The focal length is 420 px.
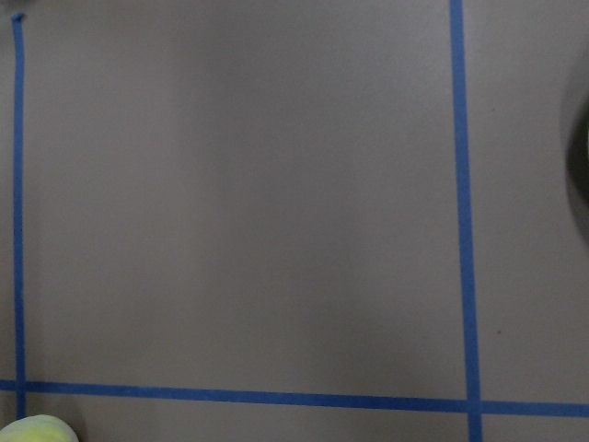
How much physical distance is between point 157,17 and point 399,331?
13.67 inches

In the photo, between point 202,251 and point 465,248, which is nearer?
point 465,248

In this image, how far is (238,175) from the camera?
0.366 m

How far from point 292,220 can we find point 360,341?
0.369ft

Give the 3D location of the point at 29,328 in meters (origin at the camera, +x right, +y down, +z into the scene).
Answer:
(-0.245, 0.101, 0.392)

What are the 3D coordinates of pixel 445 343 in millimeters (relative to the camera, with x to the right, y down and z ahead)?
(118, 97, 331)

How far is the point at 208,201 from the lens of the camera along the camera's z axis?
0.369 meters

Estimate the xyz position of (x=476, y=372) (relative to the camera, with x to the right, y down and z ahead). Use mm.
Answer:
(140, 118, 326)

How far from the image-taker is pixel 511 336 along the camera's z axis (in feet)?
1.060

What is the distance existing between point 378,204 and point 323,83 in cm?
11.2

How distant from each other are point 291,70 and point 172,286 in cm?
21.3

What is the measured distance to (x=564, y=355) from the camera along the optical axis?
1.037ft

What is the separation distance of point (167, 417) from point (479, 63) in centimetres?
39.1

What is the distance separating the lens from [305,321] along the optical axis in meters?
0.351

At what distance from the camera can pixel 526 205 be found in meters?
0.325

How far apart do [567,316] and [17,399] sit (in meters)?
0.476

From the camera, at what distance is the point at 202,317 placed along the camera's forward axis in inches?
14.38

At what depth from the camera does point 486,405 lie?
324mm

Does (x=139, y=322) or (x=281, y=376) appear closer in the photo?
(x=281, y=376)

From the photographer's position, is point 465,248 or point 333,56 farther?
point 333,56

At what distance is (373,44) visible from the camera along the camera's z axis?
352mm
